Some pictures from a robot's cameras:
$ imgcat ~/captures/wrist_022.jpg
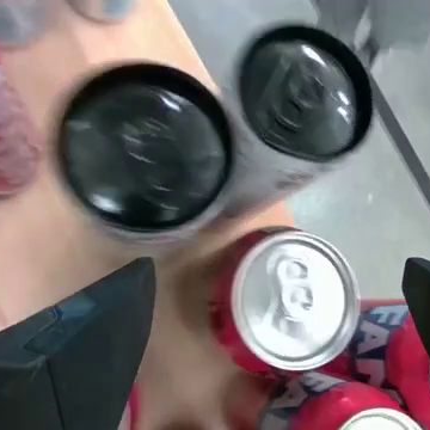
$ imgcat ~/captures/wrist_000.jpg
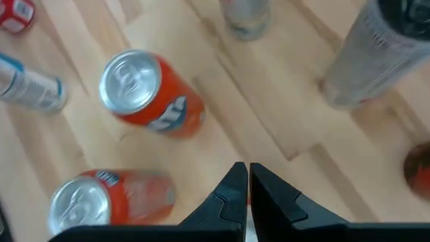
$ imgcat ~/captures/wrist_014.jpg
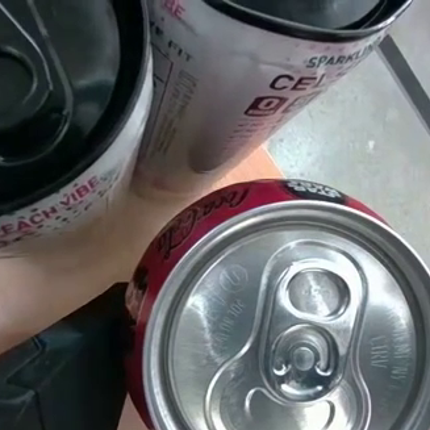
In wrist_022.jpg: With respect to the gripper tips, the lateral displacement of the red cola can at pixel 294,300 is 6 millimeters to the right.
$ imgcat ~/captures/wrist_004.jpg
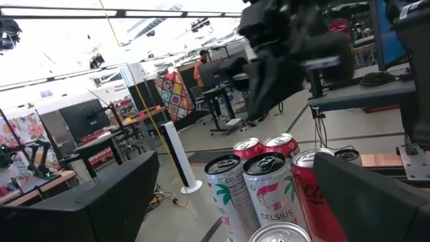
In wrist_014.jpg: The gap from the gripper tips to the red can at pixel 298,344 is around 36 millimeters.
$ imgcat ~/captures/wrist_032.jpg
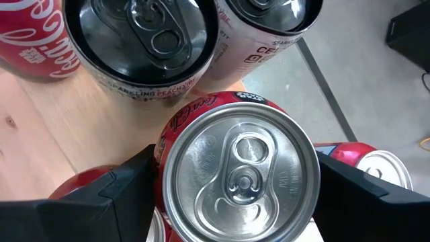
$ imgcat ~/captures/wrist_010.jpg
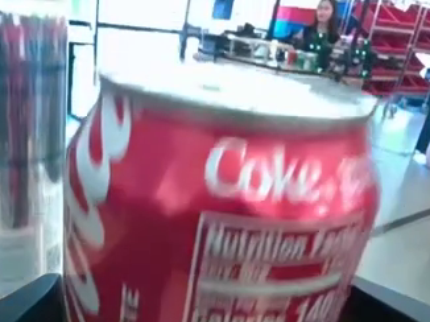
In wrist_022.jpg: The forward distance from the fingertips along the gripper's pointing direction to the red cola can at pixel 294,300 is 38 millimeters.
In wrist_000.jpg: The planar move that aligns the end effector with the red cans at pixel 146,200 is 87 millimeters to the left and 82 millimeters down.
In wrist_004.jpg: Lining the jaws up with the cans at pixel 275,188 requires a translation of 54 millimeters to the right and 93 millimeters down.
